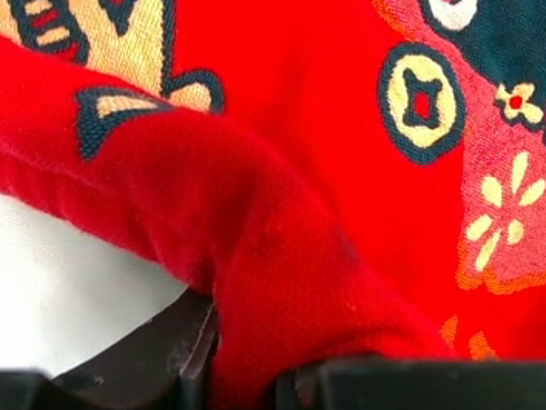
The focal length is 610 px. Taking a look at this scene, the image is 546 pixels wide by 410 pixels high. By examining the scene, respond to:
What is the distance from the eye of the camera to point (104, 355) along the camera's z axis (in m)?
0.08

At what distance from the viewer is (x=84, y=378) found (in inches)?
2.92

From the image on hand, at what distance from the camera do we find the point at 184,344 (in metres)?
0.09

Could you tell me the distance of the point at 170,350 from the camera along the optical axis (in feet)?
0.28
